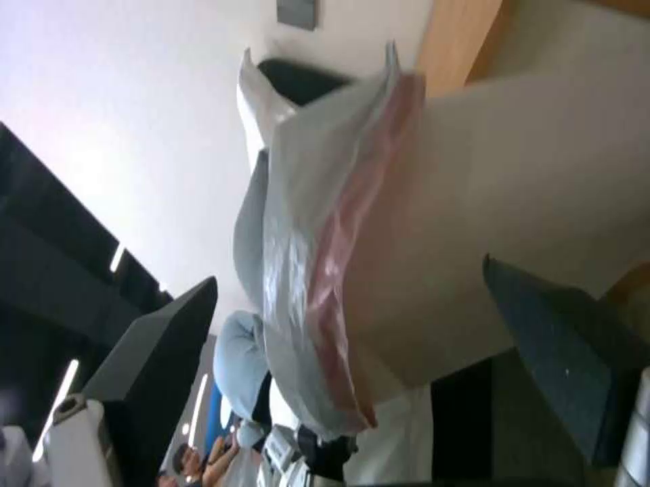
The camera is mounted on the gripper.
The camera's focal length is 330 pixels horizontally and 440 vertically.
Give me the range from the camera to point [158, 21].
(A) 0.55 metres (B) 0.85 metres
B
Give me the range from the camera to point [512, 40].
(A) 2.21 metres (B) 0.31 metres (C) 1.15 metres (D) 0.60 metres
B
Give me the range from the camera to point [187, 130].
(A) 1.17 metres (B) 1.79 metres
A
Give me the range from the camera to point [178, 127].
(A) 1.17 metres (B) 1.88 metres (C) 3.03 metres (D) 0.72 metres
A
Give me the range from the camera to point [231, 164].
(A) 1.26 metres (B) 2.26 metres
A
Give me the range from the camera to point [10, 90].
(A) 0.60 metres (B) 2.71 metres (C) 5.78 metres (D) 1.27 metres
D
what depth is point [146, 203] at
(A) 0.47 metres (B) 1.74 metres (C) 0.90 metres (D) 0.24 metres
B
What's the length of the vector from point [231, 164] to point [178, 127]?
(A) 0.09 metres (B) 0.14 metres (C) 0.20 metres (D) 0.06 metres
C
